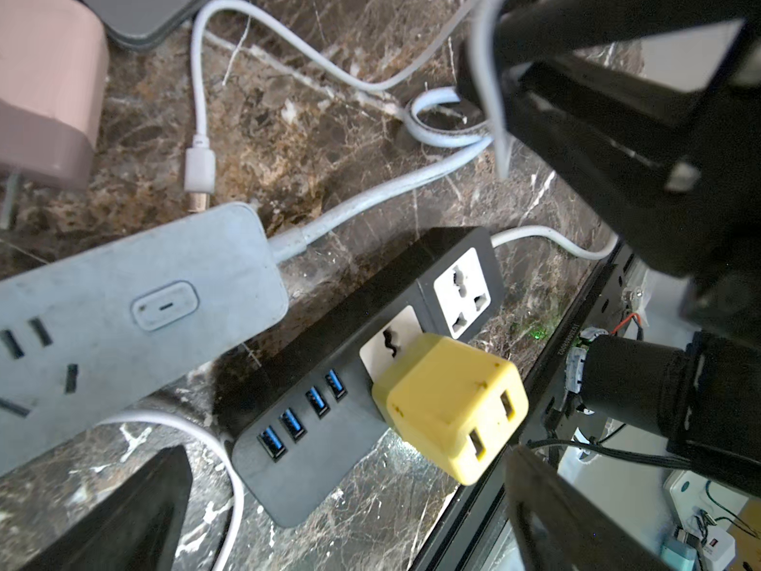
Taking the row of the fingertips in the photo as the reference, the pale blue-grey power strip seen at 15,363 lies above it.
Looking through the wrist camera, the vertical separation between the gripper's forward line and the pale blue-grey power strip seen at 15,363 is 32 millimeters up.
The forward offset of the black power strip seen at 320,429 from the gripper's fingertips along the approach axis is 29 millimeters.
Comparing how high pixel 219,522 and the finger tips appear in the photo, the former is lower.
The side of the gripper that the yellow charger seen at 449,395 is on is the right.
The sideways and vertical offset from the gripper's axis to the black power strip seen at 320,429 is 9 millimeters left and 21 millimeters down.
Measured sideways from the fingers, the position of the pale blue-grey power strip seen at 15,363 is 86 millimeters left.
